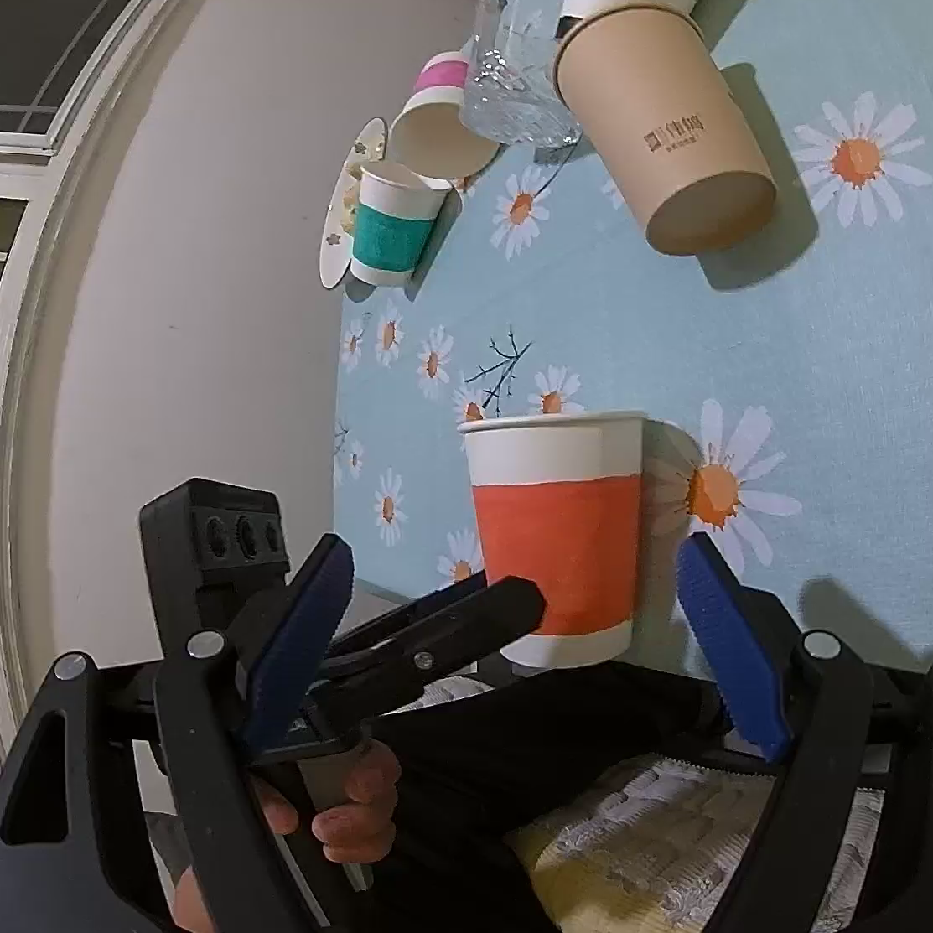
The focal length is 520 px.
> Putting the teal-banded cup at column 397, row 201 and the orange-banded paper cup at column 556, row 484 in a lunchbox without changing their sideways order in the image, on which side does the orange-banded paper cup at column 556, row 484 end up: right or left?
right
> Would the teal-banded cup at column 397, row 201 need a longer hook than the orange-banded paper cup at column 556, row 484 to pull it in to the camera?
yes
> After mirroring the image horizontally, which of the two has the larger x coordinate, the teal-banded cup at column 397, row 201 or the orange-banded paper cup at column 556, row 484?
the teal-banded cup
